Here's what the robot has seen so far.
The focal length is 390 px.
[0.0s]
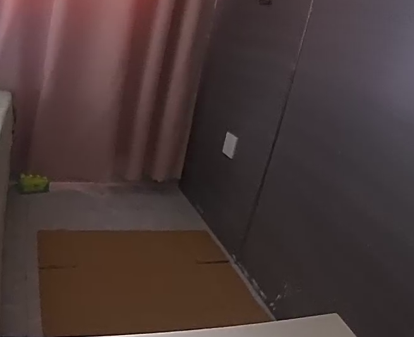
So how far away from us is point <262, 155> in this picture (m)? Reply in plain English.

Depth: 1.31 m.

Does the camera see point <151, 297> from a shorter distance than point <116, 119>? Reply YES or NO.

YES

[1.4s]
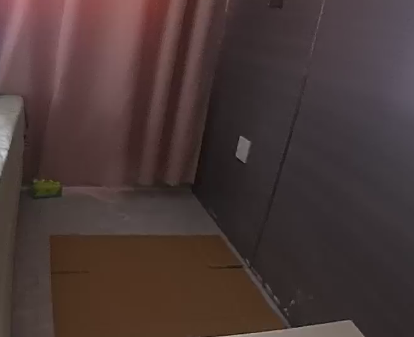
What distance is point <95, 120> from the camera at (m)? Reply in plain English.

1.58 m from the camera.

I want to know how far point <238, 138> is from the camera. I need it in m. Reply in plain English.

I'd say 1.53 m.

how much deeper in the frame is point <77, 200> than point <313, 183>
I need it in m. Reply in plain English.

About 0.53 m further away.

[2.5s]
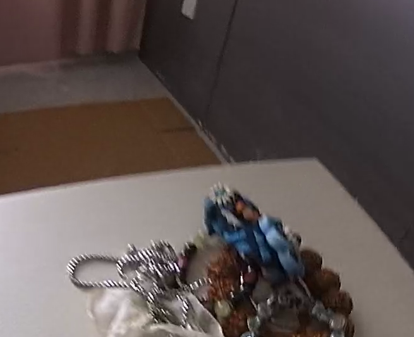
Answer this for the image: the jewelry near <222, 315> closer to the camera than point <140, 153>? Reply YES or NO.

YES

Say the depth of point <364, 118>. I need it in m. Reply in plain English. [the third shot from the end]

Maybe 0.91 m.

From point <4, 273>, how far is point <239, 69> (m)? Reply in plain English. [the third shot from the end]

The distance is about 1.10 m.

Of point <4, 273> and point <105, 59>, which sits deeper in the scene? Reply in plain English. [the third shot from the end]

point <105, 59>

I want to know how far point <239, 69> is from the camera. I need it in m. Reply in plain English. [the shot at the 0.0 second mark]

It's roughly 1.49 m from the lens.

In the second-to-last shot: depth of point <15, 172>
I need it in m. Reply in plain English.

1.01 m, roughly.

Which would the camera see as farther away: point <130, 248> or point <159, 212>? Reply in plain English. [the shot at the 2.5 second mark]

I think point <159, 212>.

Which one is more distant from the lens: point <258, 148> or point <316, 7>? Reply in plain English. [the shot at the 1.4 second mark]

That's point <258, 148>.

